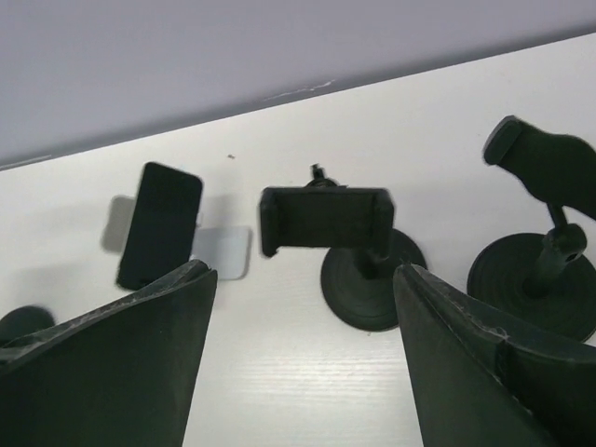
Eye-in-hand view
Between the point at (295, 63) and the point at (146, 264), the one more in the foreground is the point at (146, 264).
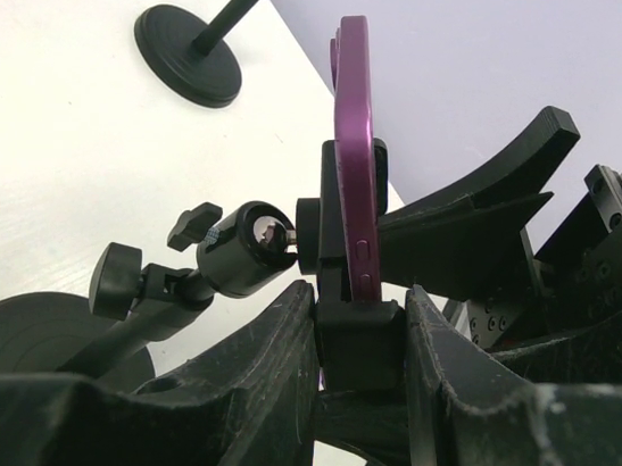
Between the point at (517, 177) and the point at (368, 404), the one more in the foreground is the point at (368, 404).
